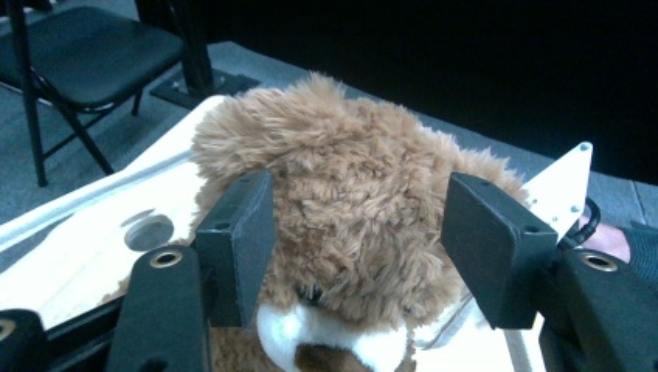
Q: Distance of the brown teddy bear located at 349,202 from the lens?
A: 12 cm.
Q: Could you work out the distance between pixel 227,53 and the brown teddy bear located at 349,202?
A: 168 cm.
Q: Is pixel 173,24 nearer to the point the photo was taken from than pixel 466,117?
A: Yes.
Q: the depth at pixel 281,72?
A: 155 cm.
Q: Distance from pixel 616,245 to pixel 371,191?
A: 36 cm.
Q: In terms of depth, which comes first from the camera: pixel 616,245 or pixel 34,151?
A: Pixel 616,245.
